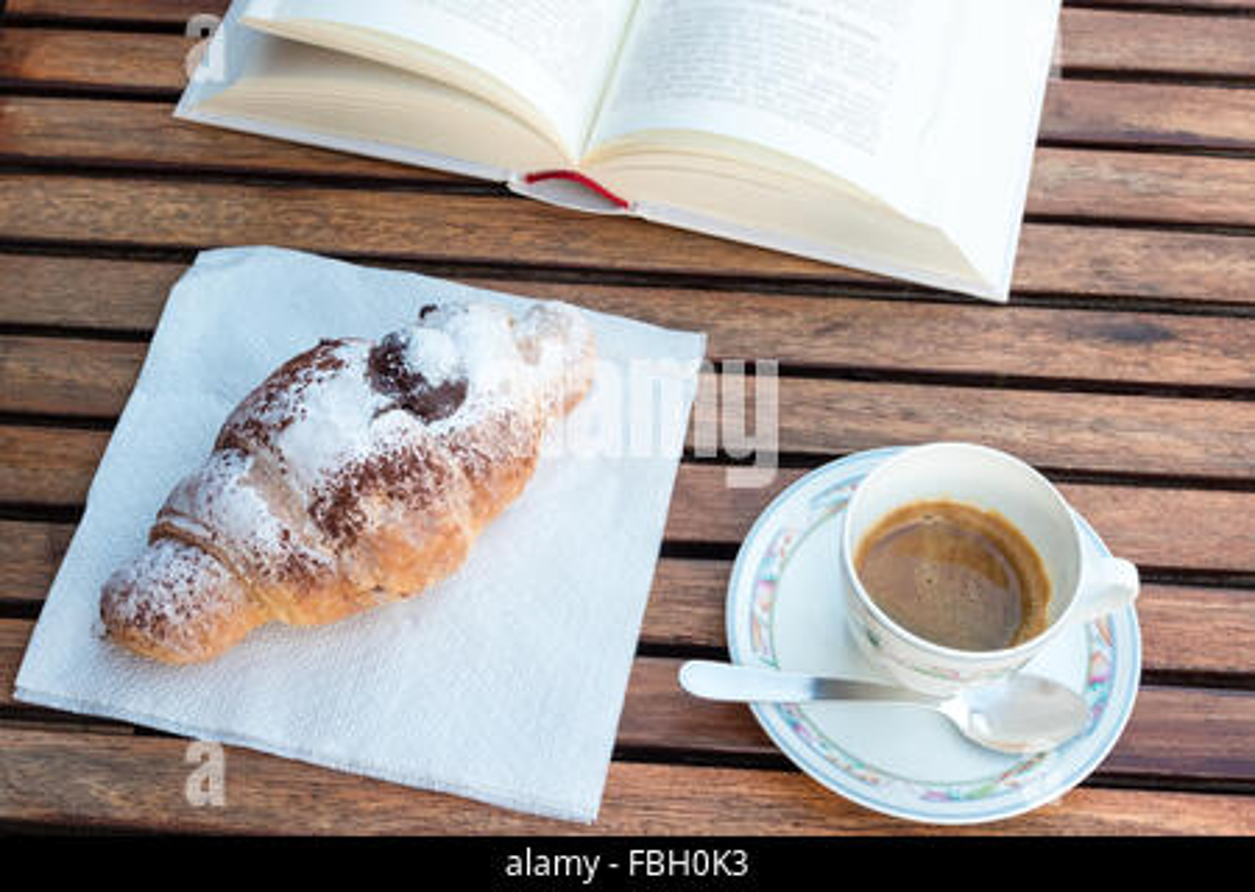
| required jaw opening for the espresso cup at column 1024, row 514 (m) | 0.068 |
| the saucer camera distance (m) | 0.569 |
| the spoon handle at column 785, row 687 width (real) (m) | 0.008 |
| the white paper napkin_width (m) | 0.170 |
